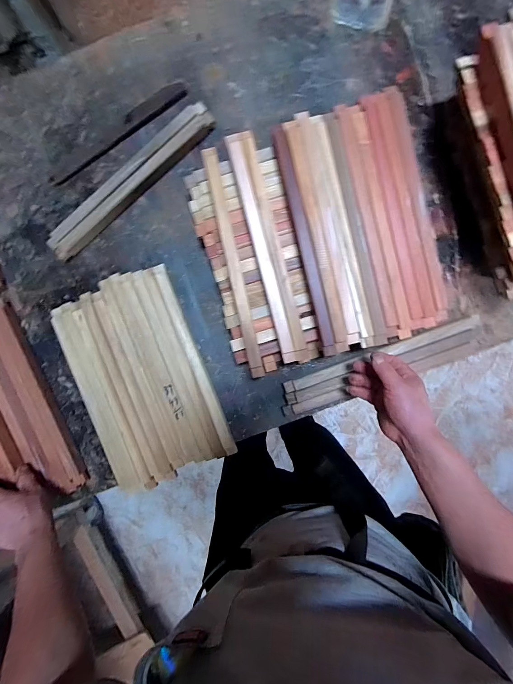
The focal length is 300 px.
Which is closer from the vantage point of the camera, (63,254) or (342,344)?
(342,344)

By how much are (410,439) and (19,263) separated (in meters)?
0.718

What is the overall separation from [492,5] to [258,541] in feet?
3.112

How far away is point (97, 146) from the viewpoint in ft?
1.788

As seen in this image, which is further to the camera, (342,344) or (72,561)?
(72,561)

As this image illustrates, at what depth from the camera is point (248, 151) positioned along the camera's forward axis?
45.4 cm

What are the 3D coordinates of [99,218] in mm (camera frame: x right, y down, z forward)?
(-281, -220, 533)

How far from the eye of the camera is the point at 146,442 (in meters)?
0.530

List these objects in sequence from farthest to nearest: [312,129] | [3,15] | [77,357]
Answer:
[3,15], [77,357], [312,129]

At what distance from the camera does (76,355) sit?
51.7 centimetres

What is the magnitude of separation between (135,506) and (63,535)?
0.943 ft

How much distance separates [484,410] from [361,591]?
4.401 ft

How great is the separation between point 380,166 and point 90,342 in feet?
1.820

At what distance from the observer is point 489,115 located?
1.396 feet

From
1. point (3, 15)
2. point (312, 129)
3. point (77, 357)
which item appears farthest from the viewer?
point (3, 15)

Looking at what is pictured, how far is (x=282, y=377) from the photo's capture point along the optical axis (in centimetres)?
55.5

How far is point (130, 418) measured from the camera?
52.9cm

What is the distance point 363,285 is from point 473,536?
0.339 meters

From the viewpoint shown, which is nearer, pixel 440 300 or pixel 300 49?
pixel 440 300

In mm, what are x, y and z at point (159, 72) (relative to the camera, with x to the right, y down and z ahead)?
(-177, -490, 542)

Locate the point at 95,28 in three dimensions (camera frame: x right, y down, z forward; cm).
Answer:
(-67.5, -131.3, 124.8)

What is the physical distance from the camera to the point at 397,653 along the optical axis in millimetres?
211

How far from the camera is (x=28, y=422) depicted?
53.0 centimetres
